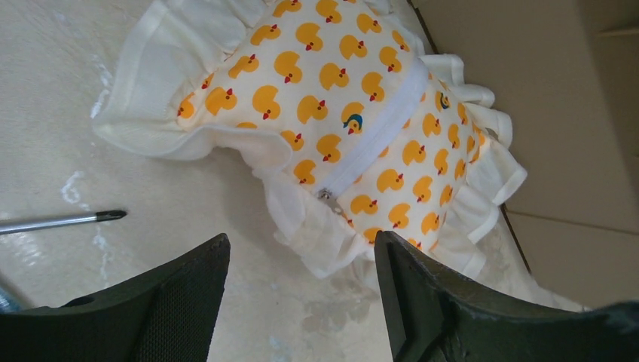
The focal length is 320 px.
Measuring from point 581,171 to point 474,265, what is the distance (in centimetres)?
9.4

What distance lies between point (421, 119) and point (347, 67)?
55 mm

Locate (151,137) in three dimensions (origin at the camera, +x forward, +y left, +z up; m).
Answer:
(0.146, 0.079, 0.021)

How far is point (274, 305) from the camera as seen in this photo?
0.770 ft

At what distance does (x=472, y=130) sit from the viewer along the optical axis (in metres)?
0.23

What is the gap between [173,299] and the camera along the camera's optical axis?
9.0 cm

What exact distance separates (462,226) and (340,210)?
4.12 inches

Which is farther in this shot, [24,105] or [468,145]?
[468,145]

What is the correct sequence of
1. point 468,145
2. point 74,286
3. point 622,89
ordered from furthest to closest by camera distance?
point 468,145 → point 74,286 → point 622,89

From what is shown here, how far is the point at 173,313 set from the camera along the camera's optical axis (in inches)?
3.53

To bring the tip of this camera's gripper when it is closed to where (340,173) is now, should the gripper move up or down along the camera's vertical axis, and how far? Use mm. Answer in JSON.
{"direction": "up", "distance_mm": 31}

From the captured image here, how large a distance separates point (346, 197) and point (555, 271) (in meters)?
0.24

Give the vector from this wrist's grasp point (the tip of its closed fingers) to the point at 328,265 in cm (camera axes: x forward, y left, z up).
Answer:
(5.2, -1.1, -2.6)

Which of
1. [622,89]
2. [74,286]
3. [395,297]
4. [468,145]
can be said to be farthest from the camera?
[468,145]

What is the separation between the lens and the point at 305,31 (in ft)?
0.58

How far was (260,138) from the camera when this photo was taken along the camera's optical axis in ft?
0.54

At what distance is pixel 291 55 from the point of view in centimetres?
17.3

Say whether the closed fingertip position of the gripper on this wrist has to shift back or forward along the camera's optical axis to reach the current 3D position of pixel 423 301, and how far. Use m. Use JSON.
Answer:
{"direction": "back", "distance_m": 0.057}

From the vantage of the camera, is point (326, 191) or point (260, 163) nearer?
point (260, 163)

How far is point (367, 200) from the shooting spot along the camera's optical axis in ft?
0.65

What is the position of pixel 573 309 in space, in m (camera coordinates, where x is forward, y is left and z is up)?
(0.374, -0.291, -0.147)

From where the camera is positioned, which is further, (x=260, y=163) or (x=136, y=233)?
(x=136, y=233)

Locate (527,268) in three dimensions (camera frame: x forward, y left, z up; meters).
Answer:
(0.339, -0.214, -0.089)

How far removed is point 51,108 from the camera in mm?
176

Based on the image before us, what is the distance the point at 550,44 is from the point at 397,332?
17.9cm

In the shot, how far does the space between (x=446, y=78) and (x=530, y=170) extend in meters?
0.10

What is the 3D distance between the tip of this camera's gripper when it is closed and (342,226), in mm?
57
